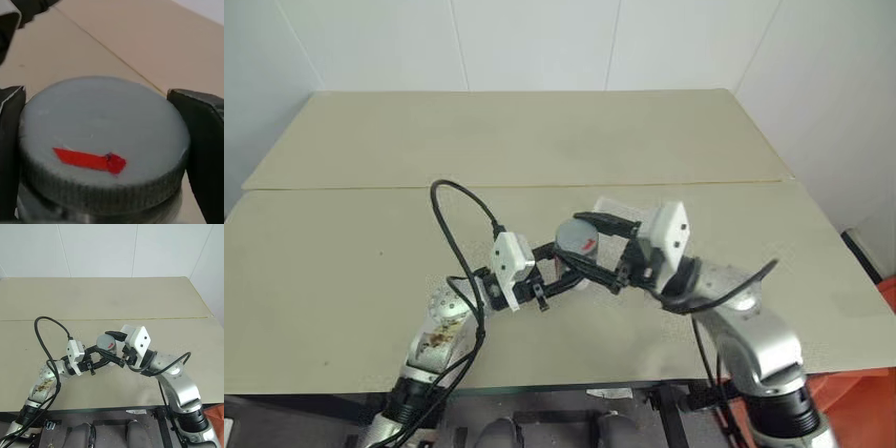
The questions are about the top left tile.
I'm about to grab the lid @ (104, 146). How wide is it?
4.2 centimeters
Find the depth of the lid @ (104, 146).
7.7 centimeters
